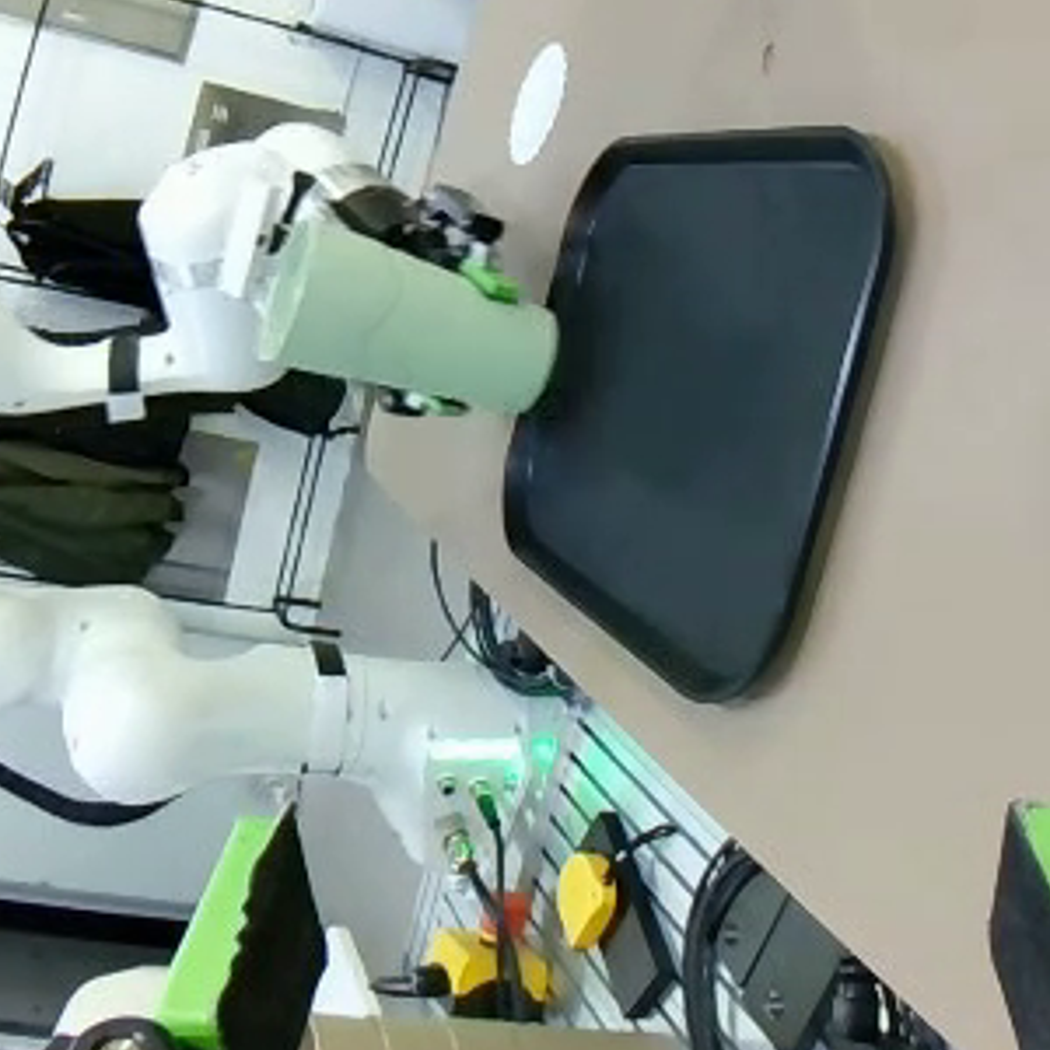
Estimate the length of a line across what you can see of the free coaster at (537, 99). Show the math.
Physical size ≈ 9.7 cm
Edges: (517, 164), (557, 44)
Size in the image = √((557 - 517)² + (164 - 44)²) = 126 px
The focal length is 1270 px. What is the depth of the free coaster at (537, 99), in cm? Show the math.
Distance from the camera = focal length × physical size / size in the image = 1270 × 9.7 / 126 = 97.8 cm
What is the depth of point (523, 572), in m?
0.796
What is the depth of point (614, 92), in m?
0.812
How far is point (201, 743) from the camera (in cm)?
95.0
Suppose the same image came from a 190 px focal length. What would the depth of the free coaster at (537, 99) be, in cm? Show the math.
Distance from the camera = focal length × physical size / size in the image = 190 × 9.7 / 126 = 14.6 cm
